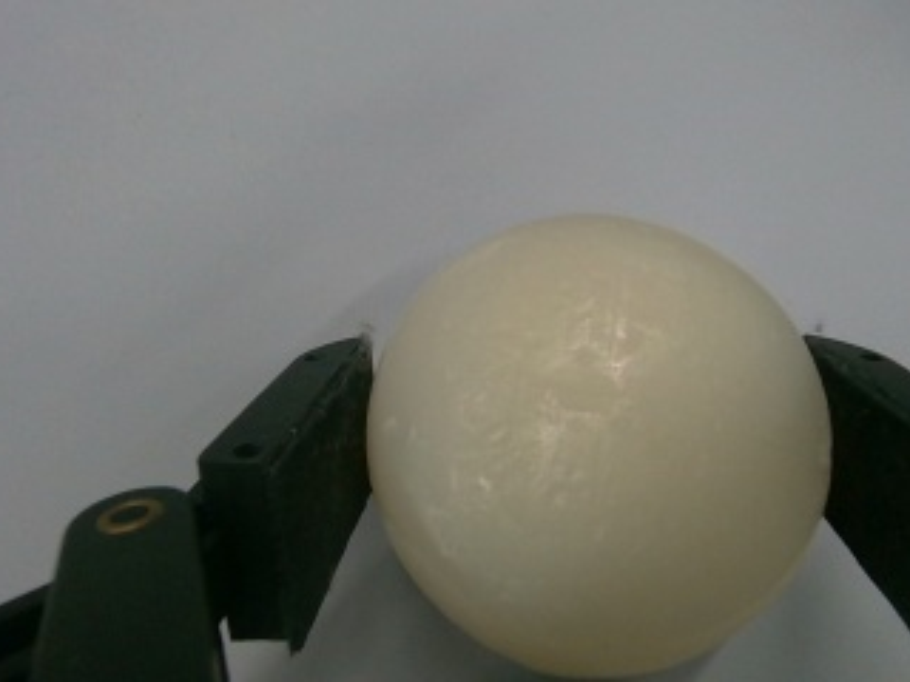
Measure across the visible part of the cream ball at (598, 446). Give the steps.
True size ≈ 5.9 cm
Edge pixels: (371, 446), (828, 446)
Apparent size = 828 − 371 = 457 px
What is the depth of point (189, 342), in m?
0.12
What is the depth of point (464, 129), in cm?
14.6
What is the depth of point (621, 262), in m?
0.08
